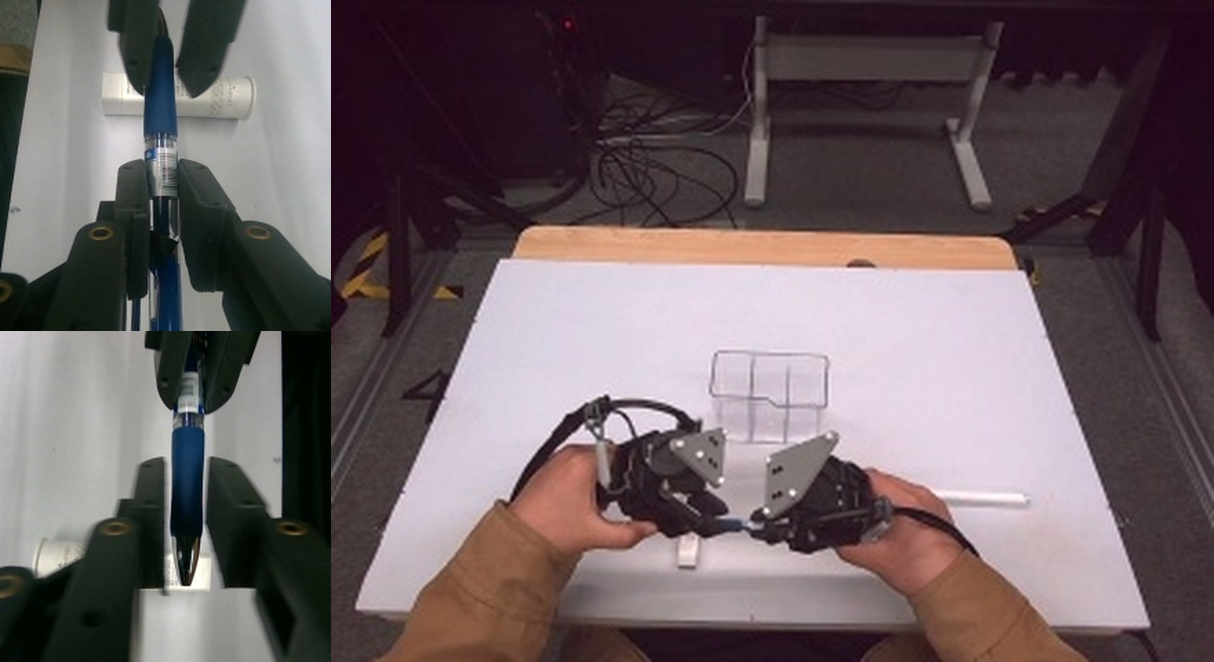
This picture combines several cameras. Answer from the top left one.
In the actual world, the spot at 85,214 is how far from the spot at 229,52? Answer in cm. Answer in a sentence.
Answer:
The spot at 85,214 and the spot at 229,52 are 15.1 centimetres apart.
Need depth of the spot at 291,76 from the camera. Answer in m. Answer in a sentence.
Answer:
From the viewpoint of this photo, the spot at 291,76 is 0.223 metres away.
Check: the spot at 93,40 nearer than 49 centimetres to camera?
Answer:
Yes
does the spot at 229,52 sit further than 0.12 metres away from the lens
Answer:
Yes
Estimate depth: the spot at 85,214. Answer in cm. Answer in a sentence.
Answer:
The spot at 85,214 sits 16.0 centimetres from the camera.
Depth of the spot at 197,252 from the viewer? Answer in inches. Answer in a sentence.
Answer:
The camera sees the spot at 197,252 at a depth of 3.1 inches.
